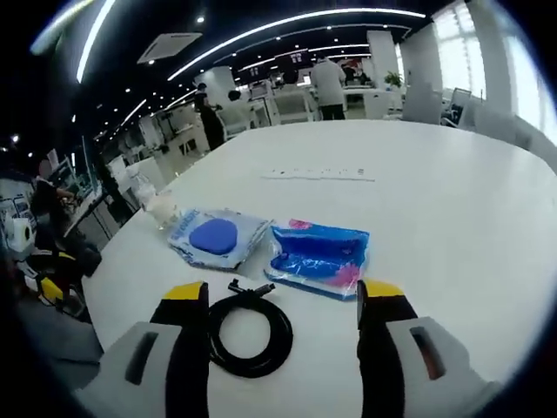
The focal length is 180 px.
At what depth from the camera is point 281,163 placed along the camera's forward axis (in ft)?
1.76

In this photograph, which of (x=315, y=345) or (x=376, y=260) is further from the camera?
(x=376, y=260)

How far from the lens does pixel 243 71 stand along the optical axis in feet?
9.32

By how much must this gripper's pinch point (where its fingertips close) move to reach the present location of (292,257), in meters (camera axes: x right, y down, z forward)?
(0.005, 0.013, 0.114)

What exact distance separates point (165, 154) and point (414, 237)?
5.70 meters

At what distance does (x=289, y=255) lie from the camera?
0.804 ft

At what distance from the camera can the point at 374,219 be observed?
0.28 metres

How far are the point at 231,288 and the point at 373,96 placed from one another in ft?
9.73

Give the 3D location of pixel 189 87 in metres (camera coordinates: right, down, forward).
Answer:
(-2.686, -3.492, 4.080)

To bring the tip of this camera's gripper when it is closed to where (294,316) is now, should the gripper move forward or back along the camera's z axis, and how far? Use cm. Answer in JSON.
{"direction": "forward", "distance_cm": 5.8}

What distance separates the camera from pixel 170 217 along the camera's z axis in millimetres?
346

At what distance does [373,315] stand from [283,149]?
62.9 centimetres

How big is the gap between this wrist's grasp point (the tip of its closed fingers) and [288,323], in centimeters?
8.4

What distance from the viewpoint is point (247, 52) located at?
138.10 inches

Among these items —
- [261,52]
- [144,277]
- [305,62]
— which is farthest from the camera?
[261,52]

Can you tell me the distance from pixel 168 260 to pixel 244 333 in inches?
8.77

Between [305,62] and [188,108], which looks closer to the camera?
[305,62]

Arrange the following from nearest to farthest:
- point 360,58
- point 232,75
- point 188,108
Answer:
point 360,58
point 232,75
point 188,108

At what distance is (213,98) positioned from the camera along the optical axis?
2968 mm

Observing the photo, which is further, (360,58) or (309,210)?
(360,58)

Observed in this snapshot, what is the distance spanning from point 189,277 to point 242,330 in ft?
0.45

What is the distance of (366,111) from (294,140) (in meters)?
2.36

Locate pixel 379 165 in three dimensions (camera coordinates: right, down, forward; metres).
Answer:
(0.244, -0.102, 0.405)

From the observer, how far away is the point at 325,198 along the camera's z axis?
1.152 feet

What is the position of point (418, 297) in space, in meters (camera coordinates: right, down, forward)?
(0.163, 0.108, 0.154)

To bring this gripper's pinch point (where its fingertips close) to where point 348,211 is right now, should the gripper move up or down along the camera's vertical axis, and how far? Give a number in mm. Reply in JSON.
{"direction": "up", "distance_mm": 48}

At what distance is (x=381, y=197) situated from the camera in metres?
0.31
